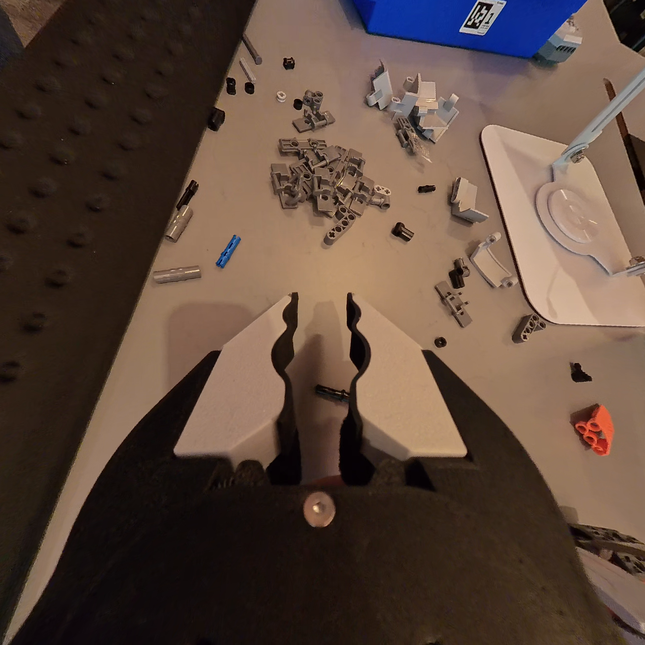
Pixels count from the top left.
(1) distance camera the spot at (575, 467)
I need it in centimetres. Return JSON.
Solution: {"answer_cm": 19.8}
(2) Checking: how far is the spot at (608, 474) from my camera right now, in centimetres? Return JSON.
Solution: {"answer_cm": 20.4}
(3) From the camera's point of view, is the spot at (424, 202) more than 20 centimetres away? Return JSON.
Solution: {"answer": true}
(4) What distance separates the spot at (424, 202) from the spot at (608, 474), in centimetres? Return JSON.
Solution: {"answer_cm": 25.5}
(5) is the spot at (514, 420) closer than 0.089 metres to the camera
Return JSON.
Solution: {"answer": false}
